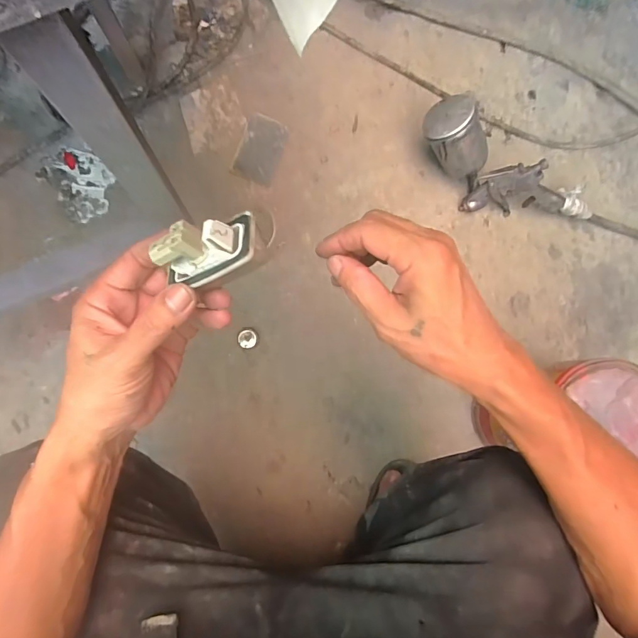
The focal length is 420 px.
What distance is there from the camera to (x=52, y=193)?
71.1cm

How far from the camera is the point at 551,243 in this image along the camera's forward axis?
0.743 meters

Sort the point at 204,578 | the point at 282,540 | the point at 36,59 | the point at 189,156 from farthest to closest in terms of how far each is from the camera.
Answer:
the point at 189,156 → the point at 282,540 → the point at 204,578 → the point at 36,59

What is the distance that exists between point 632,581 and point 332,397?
46.6cm

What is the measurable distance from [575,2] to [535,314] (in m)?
0.576

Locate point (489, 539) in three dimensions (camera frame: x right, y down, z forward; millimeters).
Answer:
(115, 149, 285)

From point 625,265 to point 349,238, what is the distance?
0.697 m

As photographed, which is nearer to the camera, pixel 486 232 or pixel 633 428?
pixel 633 428

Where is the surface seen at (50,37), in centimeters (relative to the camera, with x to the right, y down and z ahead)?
(-11.1, -11.6, 17.4)

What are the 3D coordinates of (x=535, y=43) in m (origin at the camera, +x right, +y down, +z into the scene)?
(0.391, -0.499, 0.763)

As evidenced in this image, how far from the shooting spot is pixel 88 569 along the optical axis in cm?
29.5

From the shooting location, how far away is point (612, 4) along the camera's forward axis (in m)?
0.762

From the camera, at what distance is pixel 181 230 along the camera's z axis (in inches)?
8.81

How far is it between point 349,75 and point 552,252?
1.562 feet

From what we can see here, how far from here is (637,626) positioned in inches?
10.01

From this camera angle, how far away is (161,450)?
68.1 centimetres

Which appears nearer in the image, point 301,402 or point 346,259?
point 346,259

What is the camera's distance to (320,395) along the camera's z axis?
68.2 cm

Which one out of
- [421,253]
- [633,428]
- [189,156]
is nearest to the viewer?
[421,253]

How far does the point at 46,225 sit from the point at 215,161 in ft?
0.990

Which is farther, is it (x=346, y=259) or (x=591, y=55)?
(x=591, y=55)

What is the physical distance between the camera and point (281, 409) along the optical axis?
68.5 cm

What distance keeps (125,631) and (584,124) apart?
0.965 meters
